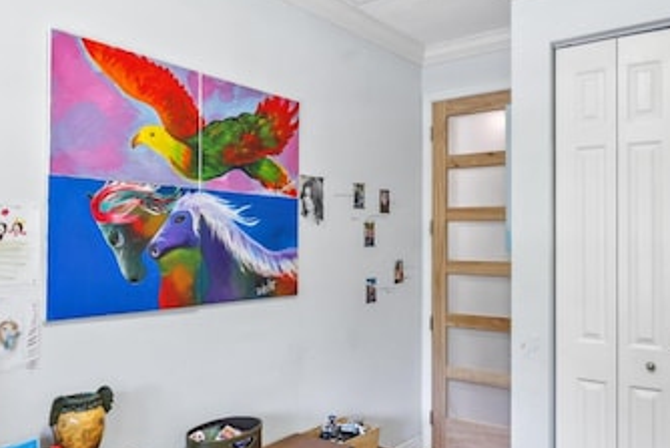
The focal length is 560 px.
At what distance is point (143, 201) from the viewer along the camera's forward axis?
2360 millimetres

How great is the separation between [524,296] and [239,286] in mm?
1372

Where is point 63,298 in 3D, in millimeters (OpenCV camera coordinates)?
(-938, 267, 2137)

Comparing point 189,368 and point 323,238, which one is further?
point 323,238

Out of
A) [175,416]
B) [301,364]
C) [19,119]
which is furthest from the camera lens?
[301,364]

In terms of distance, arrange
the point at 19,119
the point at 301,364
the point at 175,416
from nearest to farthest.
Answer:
the point at 19,119 < the point at 175,416 < the point at 301,364

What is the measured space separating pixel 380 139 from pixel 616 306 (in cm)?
176

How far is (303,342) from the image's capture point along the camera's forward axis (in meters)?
3.02

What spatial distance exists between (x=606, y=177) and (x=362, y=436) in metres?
1.76

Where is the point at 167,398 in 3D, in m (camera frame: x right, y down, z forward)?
(-0.67, 0.72, 2.42)

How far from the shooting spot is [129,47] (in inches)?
92.5

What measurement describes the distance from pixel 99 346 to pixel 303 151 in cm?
138

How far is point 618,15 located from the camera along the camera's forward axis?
2438mm

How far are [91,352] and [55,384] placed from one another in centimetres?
15

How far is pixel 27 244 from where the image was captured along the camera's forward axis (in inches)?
81.2

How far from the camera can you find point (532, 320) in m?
2.65

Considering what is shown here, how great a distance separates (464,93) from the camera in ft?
12.2

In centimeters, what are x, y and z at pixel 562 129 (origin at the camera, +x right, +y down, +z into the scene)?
(110, -45, 259)

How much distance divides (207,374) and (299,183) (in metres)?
1.06

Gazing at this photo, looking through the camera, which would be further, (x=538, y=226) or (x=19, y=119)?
(x=538, y=226)

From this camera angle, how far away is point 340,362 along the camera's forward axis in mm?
3216

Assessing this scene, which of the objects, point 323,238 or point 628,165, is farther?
point 323,238

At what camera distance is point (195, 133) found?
2.55 metres
